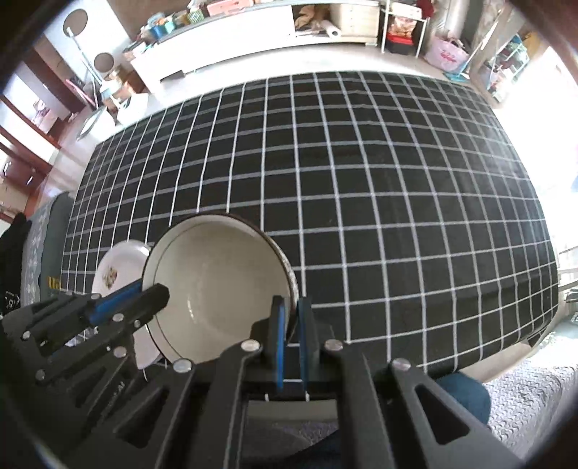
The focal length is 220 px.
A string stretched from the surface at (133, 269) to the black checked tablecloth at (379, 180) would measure 379 mm.
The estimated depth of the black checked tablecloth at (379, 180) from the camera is 282 mm.
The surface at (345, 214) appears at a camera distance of 275 mm.
